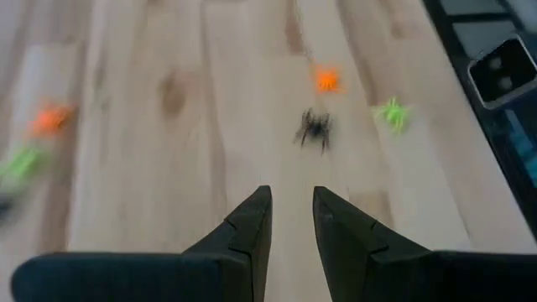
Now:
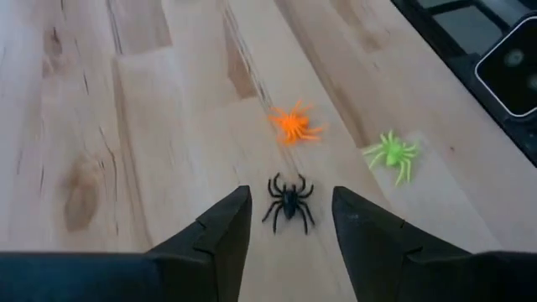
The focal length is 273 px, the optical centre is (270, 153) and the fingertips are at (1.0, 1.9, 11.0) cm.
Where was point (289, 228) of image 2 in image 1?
[311, 149]
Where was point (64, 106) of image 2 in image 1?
[162, 31]
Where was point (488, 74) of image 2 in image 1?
[476, 73]
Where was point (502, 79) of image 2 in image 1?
[484, 78]
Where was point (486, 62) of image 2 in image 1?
[477, 64]
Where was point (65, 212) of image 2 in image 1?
[162, 106]
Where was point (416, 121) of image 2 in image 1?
[415, 96]
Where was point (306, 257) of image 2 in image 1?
[319, 168]
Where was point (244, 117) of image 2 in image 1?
[292, 66]
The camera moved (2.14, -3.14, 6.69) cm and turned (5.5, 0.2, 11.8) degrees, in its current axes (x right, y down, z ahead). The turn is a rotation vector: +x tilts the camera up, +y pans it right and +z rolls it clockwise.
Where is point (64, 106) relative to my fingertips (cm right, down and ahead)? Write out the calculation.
Same point in image 1: (162, 31)
Lens distortion: small
With the camera's turn undone = (162, 31) rotated by (-5.5, -0.2, -11.8) degrees = (145, 84)
Shift in x = 145 − 64 = 81 px
Pixels from centre = 145 − 270 = -125 px
Depth = (focal length × move right − pixels from centre × move ahead) ÷ shift = (273 × 2.14 − (-125) × 6.69) ÷ 81 = (584.22 − (-836.25)) ÷ 81 = 1420.47 ÷ 81 = 17.5 cm
Right of the camera ≈ -13.4 cm
Down from the camera ≈ -3.0 cm
From the fingertips = (right, down, depth) − fingertips = (-13.4, -3.0, 17.5) − (1.0, 1.9, 11.0) = (-14.4, -4.9, 6.5) cm
Between the fingers? no
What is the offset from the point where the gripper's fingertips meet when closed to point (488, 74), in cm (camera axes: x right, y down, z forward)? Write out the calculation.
Same point in image 1: (476, 73)
Lens distortion: small
With the camera's turn undone = (476, 73) rotated by (-5.5, -0.2, -11.8) degrees = (451, 62)
Shift in x = 451 − 488 = -37 px
Pixels from centre = 451 − 270 = 181 px
Depth = (focal length × move right − pixels from centre × move ahead) ÷ shift = (273 × 2.14 − 181 × 6.69) ÷ (-37) = (584.22 − 1210.89) ÷ (-37) = -626.67 ÷ (-37) = 16.9 cm
Right of the camera ≈ 13.7 cm
Down from the camera ≈ -5.0 cm
From the fingertips = (right, down, depth) − fingertips = (13.7, -5.0, 16.9) − (1.0, 1.9, 11.0) = (12.7, -6.9, 5.9) cm
Between the fingers? no
